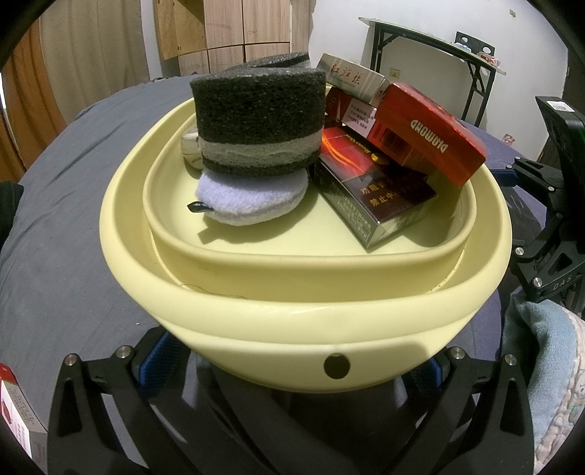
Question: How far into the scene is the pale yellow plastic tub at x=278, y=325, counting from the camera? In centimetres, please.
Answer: Estimated at 5.3 cm.

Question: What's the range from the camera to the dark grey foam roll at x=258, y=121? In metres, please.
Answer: 0.076 m, roughly.

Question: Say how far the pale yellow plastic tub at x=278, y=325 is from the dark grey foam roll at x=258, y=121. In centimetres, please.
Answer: Close to 7.1 cm.

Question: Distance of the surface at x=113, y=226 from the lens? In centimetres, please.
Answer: It's about 7.8 cm away.

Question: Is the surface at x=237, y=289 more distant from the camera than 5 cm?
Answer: yes

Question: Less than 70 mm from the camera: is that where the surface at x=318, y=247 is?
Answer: no

